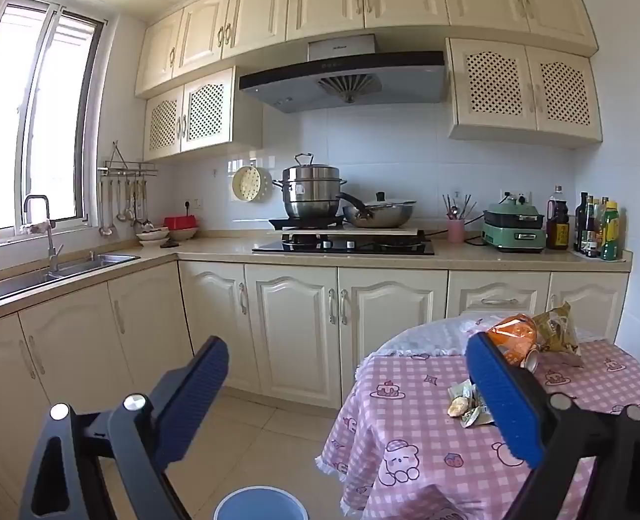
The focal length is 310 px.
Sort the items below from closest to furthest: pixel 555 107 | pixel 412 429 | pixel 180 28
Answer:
1. pixel 412 429
2. pixel 555 107
3. pixel 180 28

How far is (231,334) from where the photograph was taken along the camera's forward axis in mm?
1379

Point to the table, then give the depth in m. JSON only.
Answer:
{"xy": [418, 457], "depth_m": 0.296}

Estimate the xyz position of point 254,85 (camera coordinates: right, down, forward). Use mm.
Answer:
(-308, -771, 1183)

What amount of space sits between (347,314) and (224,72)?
4.688ft

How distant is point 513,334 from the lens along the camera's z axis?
418 millimetres

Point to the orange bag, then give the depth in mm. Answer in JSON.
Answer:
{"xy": [512, 338], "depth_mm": 417}

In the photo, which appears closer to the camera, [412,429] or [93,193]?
[412,429]

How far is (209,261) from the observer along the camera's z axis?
1335 mm

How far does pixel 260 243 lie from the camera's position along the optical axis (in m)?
1.54

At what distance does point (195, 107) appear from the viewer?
151.6 centimetres

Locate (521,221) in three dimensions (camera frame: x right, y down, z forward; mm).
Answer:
(768, -145, 980)

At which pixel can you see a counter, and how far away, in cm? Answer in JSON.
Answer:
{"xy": [224, 251], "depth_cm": 137.1}

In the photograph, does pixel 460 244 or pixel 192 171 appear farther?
pixel 192 171

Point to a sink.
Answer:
(56,274)

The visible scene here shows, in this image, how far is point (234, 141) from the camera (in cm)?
149.8

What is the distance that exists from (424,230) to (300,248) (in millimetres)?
659

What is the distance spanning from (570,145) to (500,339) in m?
1.38

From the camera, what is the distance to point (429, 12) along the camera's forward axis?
0.92 m

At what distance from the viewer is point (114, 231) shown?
1.54 meters

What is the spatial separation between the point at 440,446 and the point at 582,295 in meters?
1.00
